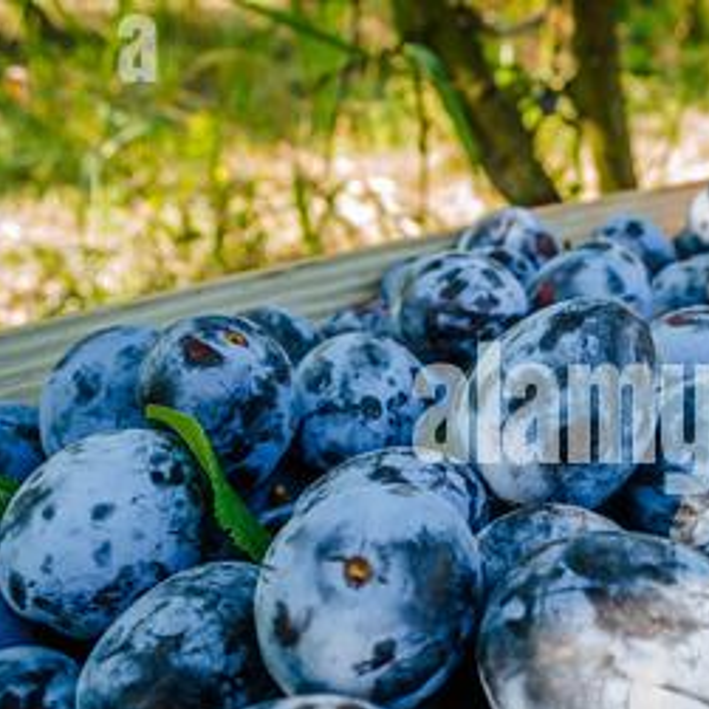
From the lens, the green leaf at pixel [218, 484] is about 0.300 meters away.
